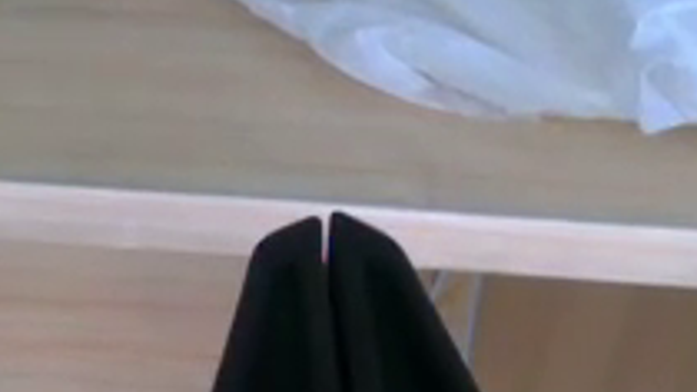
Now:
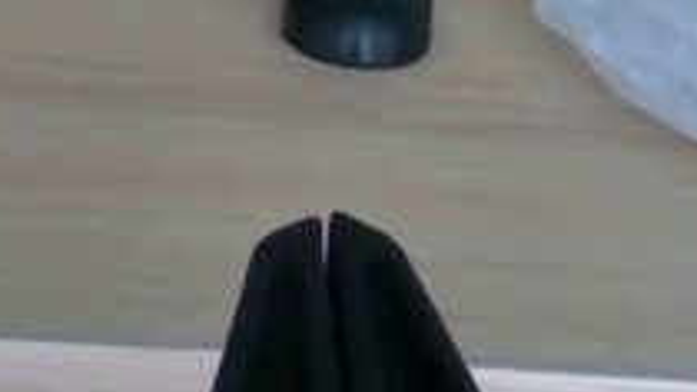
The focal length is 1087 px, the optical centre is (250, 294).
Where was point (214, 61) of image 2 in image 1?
out of view
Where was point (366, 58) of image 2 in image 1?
out of view
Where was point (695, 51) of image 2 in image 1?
out of view
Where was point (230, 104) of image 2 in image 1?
out of view
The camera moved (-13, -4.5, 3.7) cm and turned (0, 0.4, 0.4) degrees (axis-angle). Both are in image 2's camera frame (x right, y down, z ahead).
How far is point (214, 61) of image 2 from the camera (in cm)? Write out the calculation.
Same point in image 1: out of view, so can't triangulate
Depth ≈ 35.5 cm
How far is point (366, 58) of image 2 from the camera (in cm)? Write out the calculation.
Same point in image 1: out of view, so can't triangulate
Depth ≈ 35.6 cm
